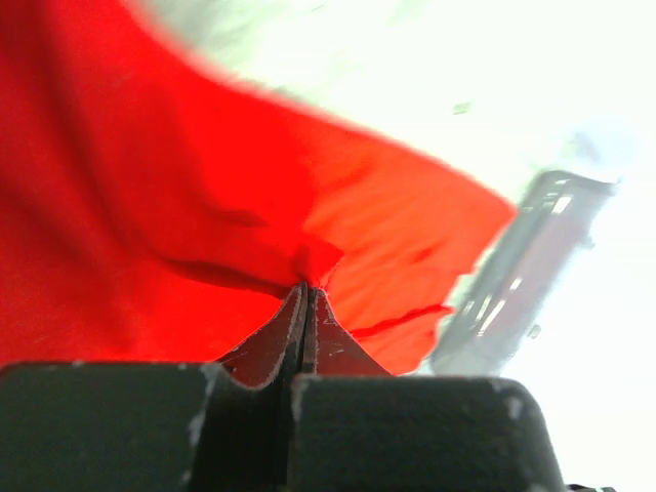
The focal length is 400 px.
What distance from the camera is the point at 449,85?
0.265 metres

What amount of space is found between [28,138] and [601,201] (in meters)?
0.711

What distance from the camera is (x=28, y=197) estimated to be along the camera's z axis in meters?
0.118

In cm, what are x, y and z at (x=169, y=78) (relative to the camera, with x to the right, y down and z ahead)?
(-5.2, -5.6, 13.1)

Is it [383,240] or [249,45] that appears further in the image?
[383,240]

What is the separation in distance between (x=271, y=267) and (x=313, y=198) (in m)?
0.043

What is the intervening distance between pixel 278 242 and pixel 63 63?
0.407 ft

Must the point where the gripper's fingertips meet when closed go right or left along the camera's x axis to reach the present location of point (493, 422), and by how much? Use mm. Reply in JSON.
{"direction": "right", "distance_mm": 19}

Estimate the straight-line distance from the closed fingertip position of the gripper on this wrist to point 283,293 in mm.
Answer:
84

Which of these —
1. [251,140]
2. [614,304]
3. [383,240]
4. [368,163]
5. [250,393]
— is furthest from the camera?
[614,304]

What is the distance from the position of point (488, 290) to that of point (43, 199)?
27.60 inches

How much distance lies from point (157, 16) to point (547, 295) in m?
0.840

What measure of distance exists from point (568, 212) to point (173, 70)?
73.0 cm

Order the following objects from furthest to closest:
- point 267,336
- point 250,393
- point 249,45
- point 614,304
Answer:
1. point 614,304
2. point 249,45
3. point 267,336
4. point 250,393

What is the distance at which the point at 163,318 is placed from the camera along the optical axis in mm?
185

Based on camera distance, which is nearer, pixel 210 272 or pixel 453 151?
pixel 210 272

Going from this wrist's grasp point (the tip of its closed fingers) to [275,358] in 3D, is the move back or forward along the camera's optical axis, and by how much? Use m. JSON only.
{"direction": "back", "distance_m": 0.067}

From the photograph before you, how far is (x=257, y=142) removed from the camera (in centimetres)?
17.1

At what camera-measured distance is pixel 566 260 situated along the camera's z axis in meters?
0.761

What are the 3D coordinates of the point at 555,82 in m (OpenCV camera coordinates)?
(0.236, -0.172, 0.410)

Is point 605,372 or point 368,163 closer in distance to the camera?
point 368,163

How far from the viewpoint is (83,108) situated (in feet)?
0.386

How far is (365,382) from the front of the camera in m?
0.033

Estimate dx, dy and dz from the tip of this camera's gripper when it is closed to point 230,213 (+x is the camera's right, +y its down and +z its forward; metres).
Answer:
(-0.037, -0.033, 0.030)

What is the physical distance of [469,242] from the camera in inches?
17.52

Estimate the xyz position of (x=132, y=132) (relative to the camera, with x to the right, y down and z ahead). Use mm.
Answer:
(-64, -38, 132)

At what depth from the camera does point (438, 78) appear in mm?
250
